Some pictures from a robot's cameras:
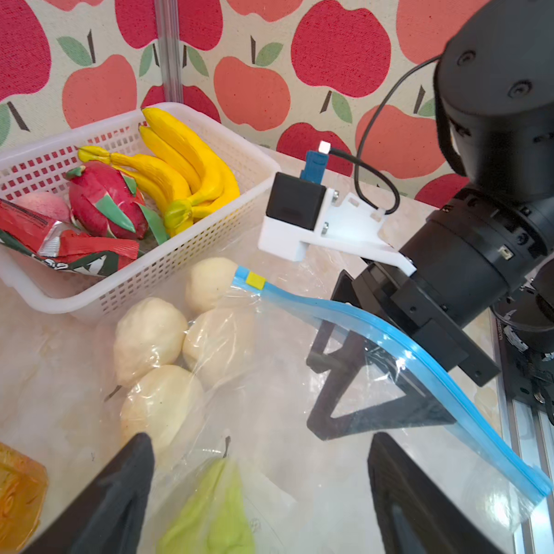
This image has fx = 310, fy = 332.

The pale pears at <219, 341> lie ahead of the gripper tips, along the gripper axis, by 19.6 cm.
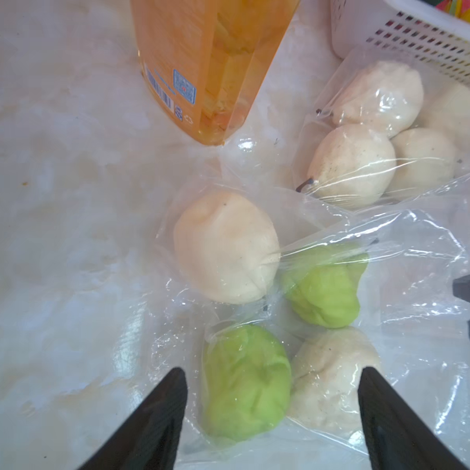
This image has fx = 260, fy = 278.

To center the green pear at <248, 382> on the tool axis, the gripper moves 1.7 cm left and 7.1 cm down.
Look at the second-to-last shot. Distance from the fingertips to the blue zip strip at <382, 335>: 8.1 cm.
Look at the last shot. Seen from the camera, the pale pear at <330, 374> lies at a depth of 19.1 cm.
